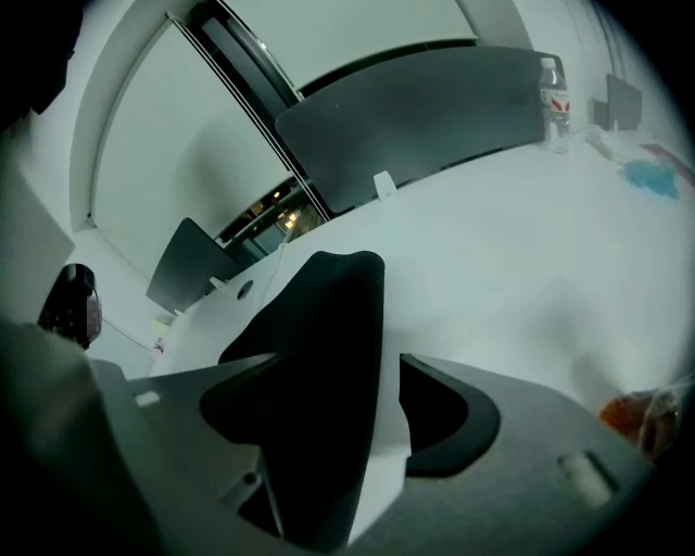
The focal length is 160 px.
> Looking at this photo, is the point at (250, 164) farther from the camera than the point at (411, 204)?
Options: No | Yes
Yes
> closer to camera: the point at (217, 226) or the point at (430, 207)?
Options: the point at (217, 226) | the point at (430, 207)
the point at (430, 207)
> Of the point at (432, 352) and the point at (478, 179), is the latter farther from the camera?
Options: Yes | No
Yes
